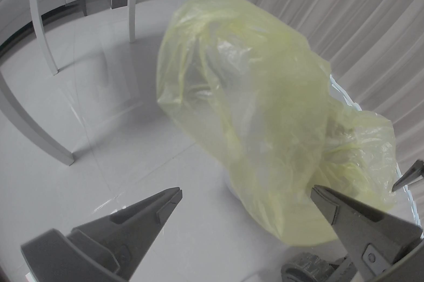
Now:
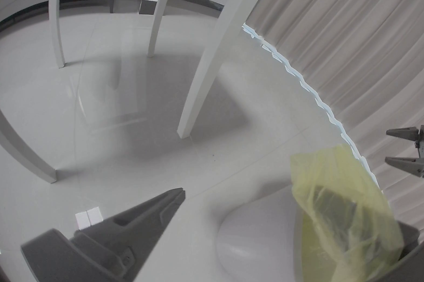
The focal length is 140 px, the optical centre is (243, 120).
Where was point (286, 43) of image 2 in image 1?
[263, 4]
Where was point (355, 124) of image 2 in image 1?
[343, 73]
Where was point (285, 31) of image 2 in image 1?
out of view
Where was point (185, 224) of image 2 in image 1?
[189, 168]
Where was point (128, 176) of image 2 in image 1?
[134, 139]
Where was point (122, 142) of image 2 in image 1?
[124, 115]
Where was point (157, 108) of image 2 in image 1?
[149, 82]
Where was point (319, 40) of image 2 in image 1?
out of view
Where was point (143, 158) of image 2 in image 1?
[145, 122]
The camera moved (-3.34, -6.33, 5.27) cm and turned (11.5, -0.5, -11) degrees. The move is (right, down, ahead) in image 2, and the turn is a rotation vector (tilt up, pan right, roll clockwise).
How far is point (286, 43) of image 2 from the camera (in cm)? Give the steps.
Same point in image 1: (263, 4)
Lens distortion: too large to triangulate
Estimated depth: about 127.9 cm
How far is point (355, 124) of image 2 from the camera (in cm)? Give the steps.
Same point in image 1: (343, 73)
Lens distortion: too large to triangulate
Estimated depth: about 101.8 cm
